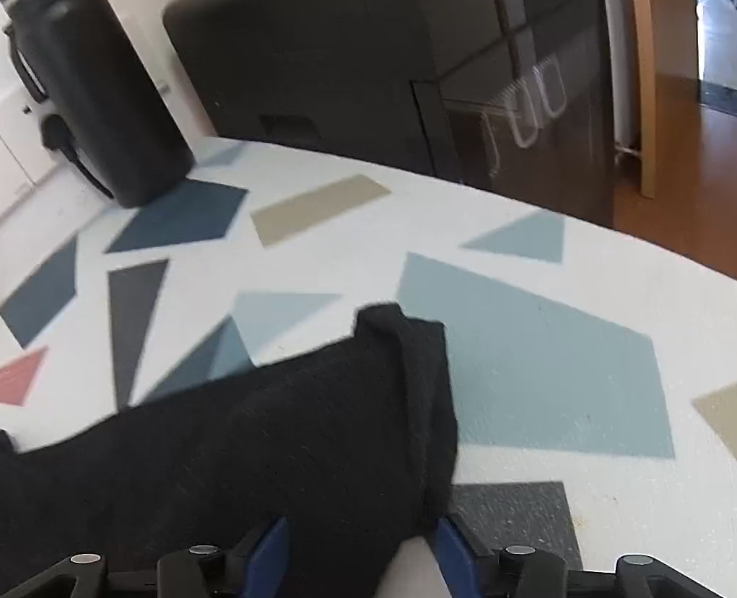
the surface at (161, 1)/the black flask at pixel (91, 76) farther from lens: surface at (161, 1)
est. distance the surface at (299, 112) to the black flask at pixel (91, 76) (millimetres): 171
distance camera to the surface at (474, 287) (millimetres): 252
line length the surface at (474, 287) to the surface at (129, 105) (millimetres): 320
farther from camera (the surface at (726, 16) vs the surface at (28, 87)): surface at (726, 16)
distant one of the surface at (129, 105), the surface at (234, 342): surface at (129, 105)
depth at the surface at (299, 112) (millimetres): 410
